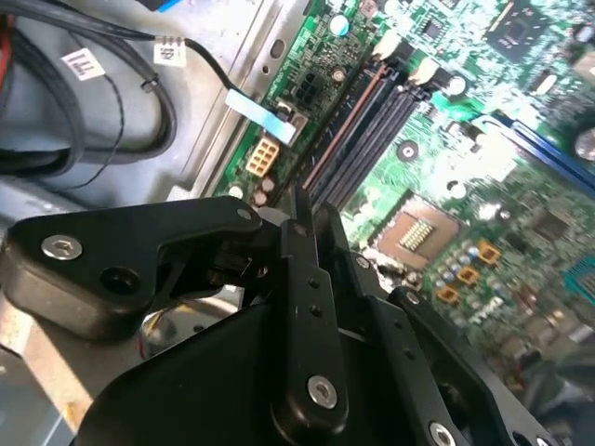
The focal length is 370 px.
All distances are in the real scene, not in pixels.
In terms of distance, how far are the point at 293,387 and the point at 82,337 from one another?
0.039 meters

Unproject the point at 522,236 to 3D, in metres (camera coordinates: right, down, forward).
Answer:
(0.140, 0.009, 0.226)

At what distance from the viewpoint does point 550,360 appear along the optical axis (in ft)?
0.733

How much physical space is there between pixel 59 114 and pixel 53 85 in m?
0.041

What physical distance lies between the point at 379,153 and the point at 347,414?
0.504 feet

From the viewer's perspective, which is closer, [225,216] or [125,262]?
[125,262]

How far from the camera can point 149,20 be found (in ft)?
0.585

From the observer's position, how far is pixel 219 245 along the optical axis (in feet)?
0.326

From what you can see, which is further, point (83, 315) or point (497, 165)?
point (497, 165)

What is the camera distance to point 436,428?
0.064m

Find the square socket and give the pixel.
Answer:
(418,233)

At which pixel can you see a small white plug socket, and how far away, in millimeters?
[262, 157], 187 millimeters

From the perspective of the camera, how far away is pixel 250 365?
70mm

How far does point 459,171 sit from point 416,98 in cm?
5.2

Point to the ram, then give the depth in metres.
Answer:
(334, 143), 0.164 metres

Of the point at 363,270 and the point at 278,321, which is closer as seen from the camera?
the point at 278,321

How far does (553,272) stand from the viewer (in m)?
0.240

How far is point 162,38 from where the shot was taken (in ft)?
0.549

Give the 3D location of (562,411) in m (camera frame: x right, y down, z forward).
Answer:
(0.144, 0.102, 0.197)

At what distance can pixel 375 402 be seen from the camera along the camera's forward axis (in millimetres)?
72
